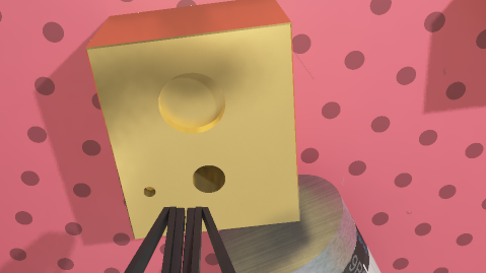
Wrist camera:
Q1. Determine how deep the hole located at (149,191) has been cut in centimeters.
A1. 0.4

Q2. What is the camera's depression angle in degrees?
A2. 61

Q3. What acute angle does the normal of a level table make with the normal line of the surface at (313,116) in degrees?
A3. 0

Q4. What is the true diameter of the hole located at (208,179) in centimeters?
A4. 1.2

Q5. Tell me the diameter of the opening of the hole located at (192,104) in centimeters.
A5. 2.2

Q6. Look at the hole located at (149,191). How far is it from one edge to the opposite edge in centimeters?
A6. 0.5

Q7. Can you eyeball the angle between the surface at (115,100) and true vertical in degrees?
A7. 90

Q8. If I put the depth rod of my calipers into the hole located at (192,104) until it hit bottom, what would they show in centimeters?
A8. 0.4

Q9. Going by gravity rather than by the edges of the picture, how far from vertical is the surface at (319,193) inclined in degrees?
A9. 0

